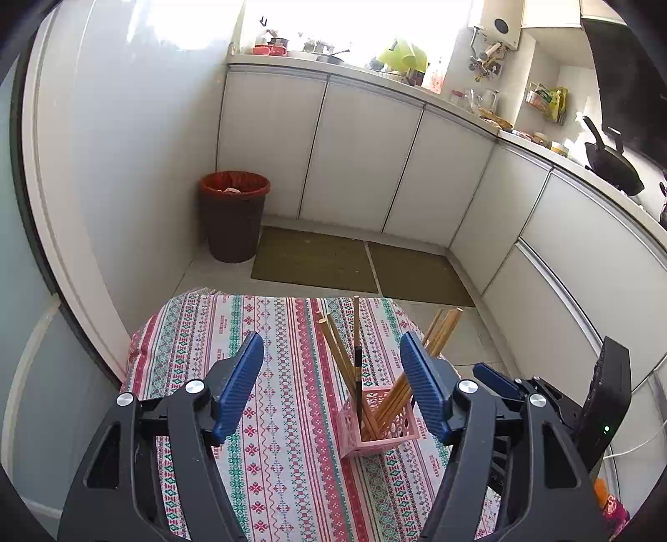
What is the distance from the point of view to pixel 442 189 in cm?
109.6

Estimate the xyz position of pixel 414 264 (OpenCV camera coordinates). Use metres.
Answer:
(0.403, -0.043, 1.251)

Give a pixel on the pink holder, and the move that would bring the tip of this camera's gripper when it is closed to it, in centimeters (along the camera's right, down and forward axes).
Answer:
(377, 421), offset (5.7, 15.7, 15.8)

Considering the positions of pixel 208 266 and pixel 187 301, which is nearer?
pixel 187 301

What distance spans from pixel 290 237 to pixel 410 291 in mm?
593

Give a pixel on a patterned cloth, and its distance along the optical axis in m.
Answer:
(267, 417), 0.322 m

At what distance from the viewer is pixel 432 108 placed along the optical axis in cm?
85.5

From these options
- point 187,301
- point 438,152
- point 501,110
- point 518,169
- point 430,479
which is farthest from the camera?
point 501,110

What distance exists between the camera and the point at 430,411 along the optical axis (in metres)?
0.08

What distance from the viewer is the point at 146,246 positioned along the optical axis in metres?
0.54

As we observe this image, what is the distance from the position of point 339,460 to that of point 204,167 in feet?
3.27

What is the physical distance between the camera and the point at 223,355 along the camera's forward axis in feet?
1.25

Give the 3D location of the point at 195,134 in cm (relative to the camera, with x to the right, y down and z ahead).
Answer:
(-45.6, -45.3, 66.9)

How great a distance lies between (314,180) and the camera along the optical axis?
3.446ft

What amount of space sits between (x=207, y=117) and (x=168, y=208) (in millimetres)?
380

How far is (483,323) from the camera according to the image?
3.321 feet

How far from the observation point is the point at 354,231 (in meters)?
1.24

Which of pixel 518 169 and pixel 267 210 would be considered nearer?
pixel 518 169

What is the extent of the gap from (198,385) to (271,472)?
0.973 feet
